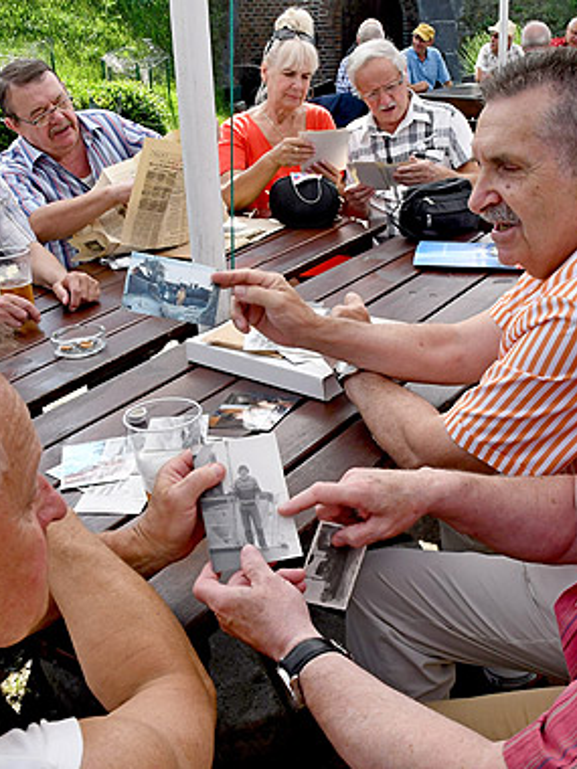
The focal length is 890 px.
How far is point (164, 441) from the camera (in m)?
1.86
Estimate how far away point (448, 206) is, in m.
3.86
